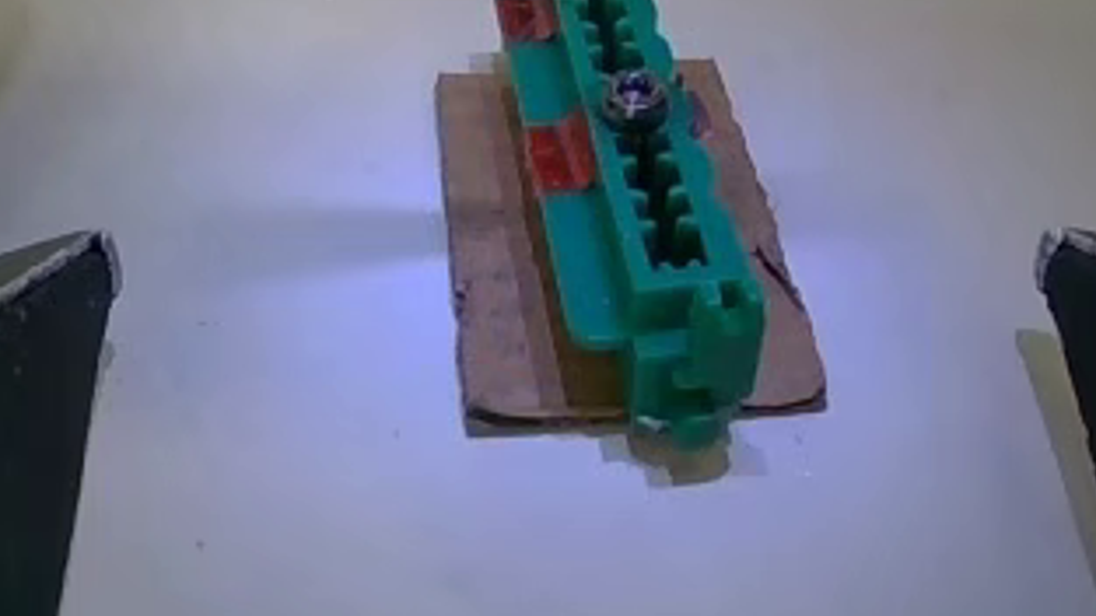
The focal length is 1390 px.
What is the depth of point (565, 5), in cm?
11.7
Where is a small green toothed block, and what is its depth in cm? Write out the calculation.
Pixel: (660, 292)
Opposite edges: (544, 222), (708, 163)
Apparent span = √((708 − 544)² + (222 − 163)²) = 174 px
Physical span ≈ 1.3 cm
Depth = focal length × physical span ÷ apparent span = 1390 × 1.3 ÷ 174 = 10.4 cm
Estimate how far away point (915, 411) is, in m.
0.10
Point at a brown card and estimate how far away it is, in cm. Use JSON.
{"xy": [526, 379], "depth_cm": 10.6}
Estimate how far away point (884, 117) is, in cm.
12.9
